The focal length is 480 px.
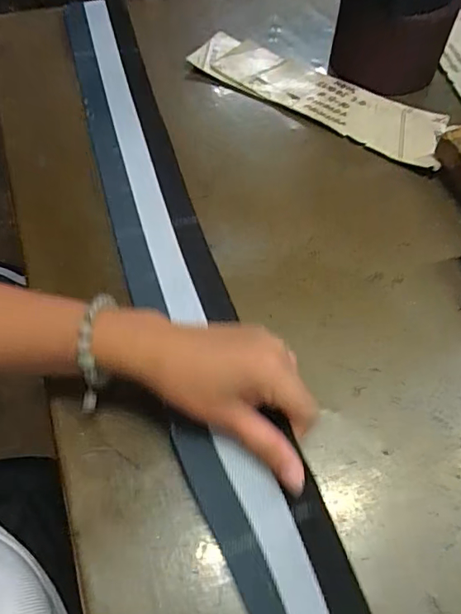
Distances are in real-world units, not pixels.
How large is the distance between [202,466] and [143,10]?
27.39 inches

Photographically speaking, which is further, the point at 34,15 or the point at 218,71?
the point at 34,15

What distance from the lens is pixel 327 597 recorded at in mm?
251

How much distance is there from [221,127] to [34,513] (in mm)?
444

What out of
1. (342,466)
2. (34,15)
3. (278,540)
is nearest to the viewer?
(278,540)

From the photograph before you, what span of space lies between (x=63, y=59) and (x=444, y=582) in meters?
0.649

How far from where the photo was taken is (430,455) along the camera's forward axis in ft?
1.081

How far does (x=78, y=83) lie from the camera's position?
58.7 cm

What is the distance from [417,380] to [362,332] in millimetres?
57

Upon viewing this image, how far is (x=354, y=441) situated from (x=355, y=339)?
0.283 feet

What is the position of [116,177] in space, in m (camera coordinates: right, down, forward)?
(-0.113, -0.127, 0.499)

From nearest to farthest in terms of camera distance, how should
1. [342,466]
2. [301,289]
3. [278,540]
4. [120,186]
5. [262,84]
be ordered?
1. [278,540]
2. [342,466]
3. [301,289]
4. [120,186]
5. [262,84]

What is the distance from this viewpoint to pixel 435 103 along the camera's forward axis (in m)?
0.568

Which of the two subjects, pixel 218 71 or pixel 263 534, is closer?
pixel 263 534

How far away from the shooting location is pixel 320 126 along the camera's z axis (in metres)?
0.531

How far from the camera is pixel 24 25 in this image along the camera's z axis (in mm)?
637

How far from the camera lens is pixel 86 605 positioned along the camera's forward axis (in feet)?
0.909

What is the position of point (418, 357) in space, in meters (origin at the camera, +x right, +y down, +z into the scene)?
(0.150, 0.041, 0.379)

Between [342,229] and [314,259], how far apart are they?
0.154 ft

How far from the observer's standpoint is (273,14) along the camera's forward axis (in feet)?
2.169

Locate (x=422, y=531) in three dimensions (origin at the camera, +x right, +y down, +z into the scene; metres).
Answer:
(0.126, 0.147, 0.300)

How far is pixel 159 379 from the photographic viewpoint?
0.291 m

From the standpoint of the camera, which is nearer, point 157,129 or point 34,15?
point 157,129
